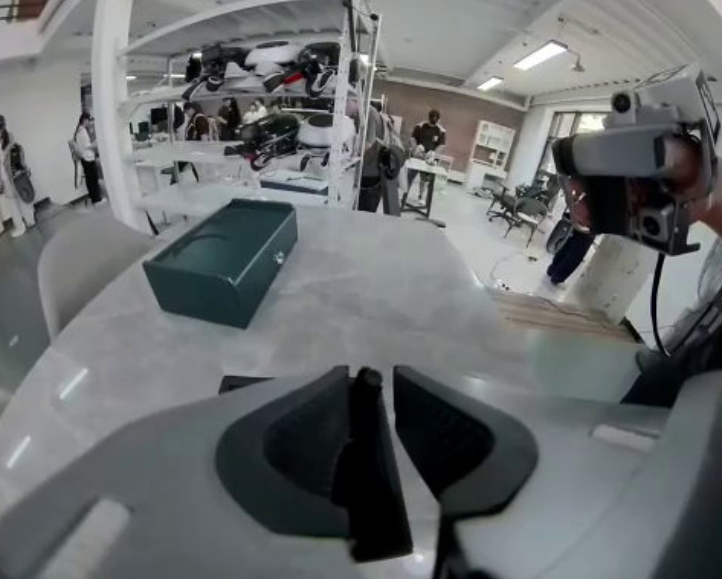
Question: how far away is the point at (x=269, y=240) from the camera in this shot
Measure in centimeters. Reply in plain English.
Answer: The z-distance from the camera to the point at (x=269, y=240) is 34.1 centimeters.

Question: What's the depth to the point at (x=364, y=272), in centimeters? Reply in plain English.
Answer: The point at (x=364, y=272) lies at roughly 41.9 centimeters from the camera.

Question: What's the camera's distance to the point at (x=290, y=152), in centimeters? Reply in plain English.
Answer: Measured from the camera, the point at (x=290, y=152) is 115.1 centimeters away.

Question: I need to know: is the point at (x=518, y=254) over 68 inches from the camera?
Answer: yes

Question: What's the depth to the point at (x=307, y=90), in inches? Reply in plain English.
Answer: From where the picture was taken, the point at (x=307, y=90) is about 31.2 inches away.

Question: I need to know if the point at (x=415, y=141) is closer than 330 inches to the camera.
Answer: yes

